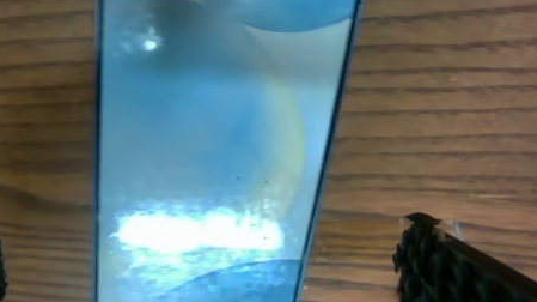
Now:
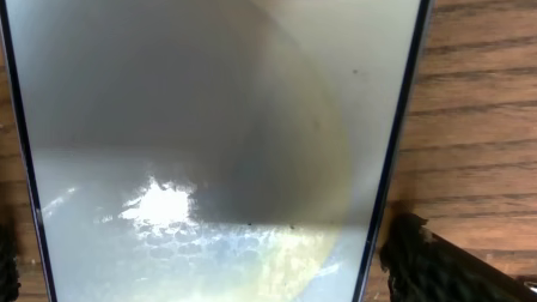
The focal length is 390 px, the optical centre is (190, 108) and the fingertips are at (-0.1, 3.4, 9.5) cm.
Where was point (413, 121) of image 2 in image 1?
[347, 118]
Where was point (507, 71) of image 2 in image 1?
[406, 89]
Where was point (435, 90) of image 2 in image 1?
[361, 98]
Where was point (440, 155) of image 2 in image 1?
[365, 143]
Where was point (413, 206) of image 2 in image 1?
[349, 179]
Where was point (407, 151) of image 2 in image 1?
[343, 139]
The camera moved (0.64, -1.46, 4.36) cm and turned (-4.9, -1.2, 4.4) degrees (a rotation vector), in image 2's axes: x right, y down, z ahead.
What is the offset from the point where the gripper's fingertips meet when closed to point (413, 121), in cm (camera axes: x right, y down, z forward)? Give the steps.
In image 1: (347, 118)
Lens distortion: small
Without the rotation = (347, 118) rotated by (4.9, 1.2, -4.4) degrees = (356, 72)
Parallax in x = 356 - 413 = -57 px
Pixels from centre = 356 - 190 = 166 px
Depth = (focal length · move right - pixels from centre · move ahead) / parallax = (390 · 0.64 - 166 · 4.36) / (-57) = (249.6 - 723.76) / (-57) = -474.16 / (-57) = 8.3 cm
Right of the camera = (x - centre x) · depth / focal length = (413 - 190) · 8.3 / 390 = 4.7 cm
Down from the camera = (y - centre y) · depth / focal length = (121 - 108) · 8.3 / 390 = 0.3 cm
From the fingertips = (right, down, depth) - fingertips = (4.7, 0.3, 8.3) - (-0.1, 3.4, 9.5) = (4.8, -3.1, -1.2) cm
Is that point where the fingertips would close? no
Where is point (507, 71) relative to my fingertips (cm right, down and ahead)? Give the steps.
In image 1: (406, 89)
Lens distortion: small
Without the rotation = (406, 89) rotated by (4.9, 1.2, -4.4) degrees = (416, 38)
Parallax in x = 416 - 507 = -91 px
Pixels from centre = 416 - 190 = 226 px
Depth = (focal length · move right - pixels from centre · move ahead) / parallax = (390 · 0.64 - 226 · 4.36) / (-91) = (249.6 - 985.36) / (-91) = -735.76 / (-91) = 8.1 cm
Right of the camera = (x - centre x) · depth / focal length = (507 - 190) · 8.1 / 390 = 6.6 cm
Down from the camera = (y - centre y) · depth / focal length = (71 - 108) · 8.1 / 390 = -0.8 cm
From the fingertips = (right, down, depth) - fingertips = (6.6, -0.8, 8.1) - (-0.1, 3.4, 9.5) = (6.7, -4.2, -1.4) cm
Is that point where the fingertips would close? no
